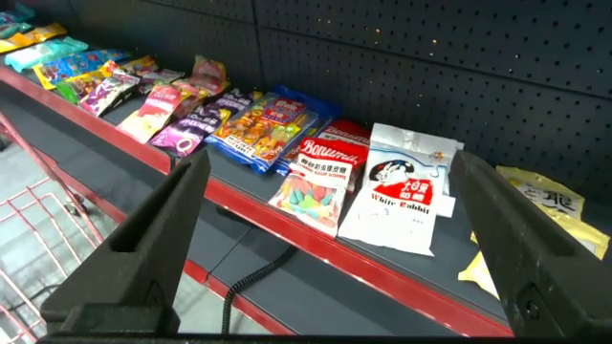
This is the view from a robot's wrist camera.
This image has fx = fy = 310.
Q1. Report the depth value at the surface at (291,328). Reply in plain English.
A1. Its depth is about 76.5 centimeters.

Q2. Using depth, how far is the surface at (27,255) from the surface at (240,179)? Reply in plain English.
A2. Approximately 97.9 centimeters.

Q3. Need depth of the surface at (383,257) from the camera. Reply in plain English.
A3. Maybe 44.1 centimeters.

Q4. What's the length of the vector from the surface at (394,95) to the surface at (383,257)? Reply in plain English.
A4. It comes to 31.4 centimeters.

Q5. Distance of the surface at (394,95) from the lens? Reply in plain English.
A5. The depth is 59.7 centimeters.

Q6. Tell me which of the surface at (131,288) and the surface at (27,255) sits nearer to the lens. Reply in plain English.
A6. The surface at (131,288) is nearer.

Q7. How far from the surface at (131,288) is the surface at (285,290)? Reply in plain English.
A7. They're about 80.2 centimeters apart.

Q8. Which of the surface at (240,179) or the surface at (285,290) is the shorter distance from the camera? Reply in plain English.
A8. The surface at (240,179) is the nearer one.

